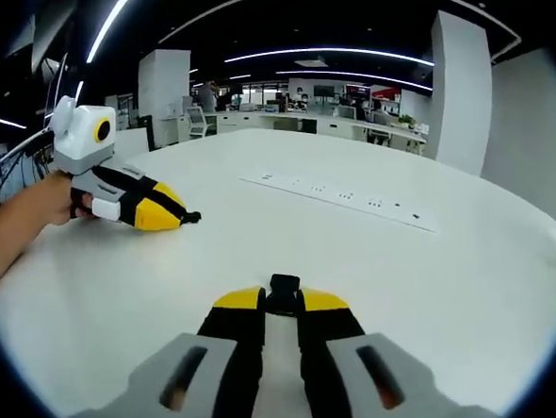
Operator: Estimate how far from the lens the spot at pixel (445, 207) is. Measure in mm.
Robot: 244 mm.
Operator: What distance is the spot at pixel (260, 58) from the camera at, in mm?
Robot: 4103 mm.
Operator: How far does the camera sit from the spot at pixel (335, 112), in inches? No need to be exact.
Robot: 140 in.
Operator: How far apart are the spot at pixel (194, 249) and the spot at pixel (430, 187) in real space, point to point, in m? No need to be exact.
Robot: 0.42 m.
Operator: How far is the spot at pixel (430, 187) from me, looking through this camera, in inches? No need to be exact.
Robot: 13 in.
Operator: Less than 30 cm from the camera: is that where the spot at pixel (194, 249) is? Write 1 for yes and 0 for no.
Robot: 1
